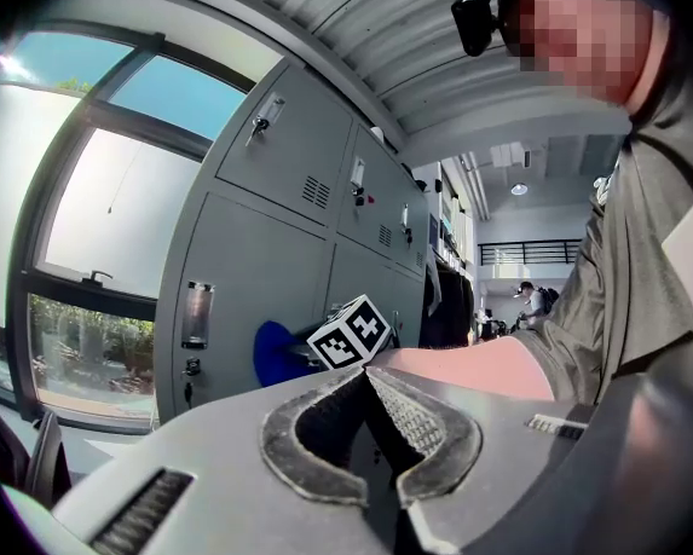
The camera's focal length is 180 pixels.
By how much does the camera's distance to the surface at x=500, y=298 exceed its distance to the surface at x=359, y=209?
around 358.5 centimeters
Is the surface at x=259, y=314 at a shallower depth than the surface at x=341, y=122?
yes
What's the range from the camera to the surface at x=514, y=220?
around 356.5 centimeters
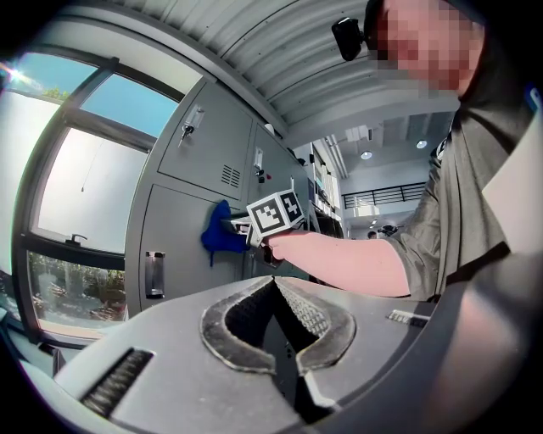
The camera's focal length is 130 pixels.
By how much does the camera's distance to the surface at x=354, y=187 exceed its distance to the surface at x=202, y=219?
around 433.8 centimeters
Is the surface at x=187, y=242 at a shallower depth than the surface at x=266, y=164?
yes
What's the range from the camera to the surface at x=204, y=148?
around 32.7 centimeters
